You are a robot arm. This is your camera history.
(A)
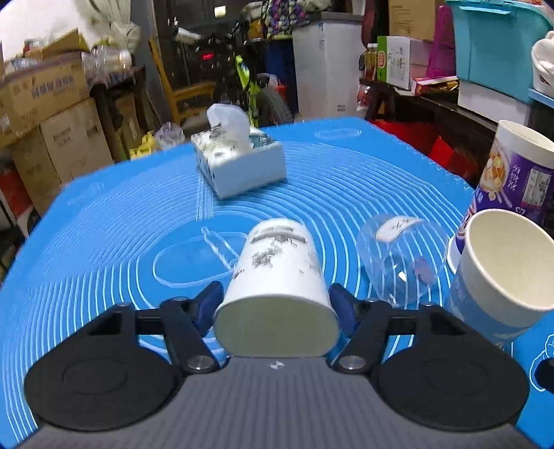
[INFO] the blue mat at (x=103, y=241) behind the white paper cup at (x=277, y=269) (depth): 0.142 m
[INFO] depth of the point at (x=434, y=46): 0.555 m
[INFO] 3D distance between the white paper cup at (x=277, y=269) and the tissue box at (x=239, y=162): 0.189 m
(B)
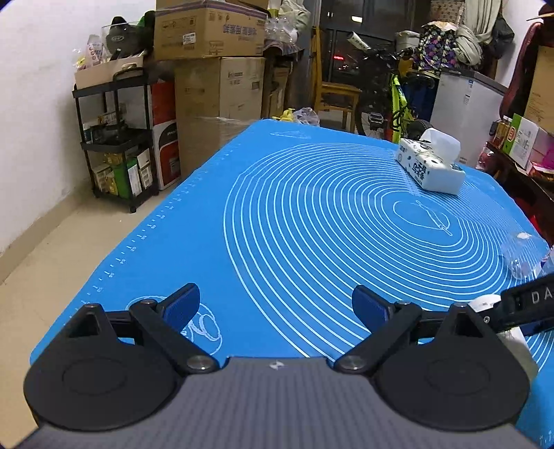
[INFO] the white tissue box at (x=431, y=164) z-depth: 0.368 m
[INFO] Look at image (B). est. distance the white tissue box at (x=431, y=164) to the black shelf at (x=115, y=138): 1.062 m
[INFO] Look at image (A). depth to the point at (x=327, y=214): 0.257 m
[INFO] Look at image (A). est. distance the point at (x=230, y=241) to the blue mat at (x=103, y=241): 0.167 m
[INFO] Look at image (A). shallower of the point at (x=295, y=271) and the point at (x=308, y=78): The point at (x=295, y=271)
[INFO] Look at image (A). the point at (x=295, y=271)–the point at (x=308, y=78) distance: 1.685 m
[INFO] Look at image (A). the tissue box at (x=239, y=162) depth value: 0.279 m
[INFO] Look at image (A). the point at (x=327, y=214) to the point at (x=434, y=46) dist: 0.778 m
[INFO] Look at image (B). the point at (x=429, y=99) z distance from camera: 1.673 m
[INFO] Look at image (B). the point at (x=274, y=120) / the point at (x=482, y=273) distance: 0.572 m
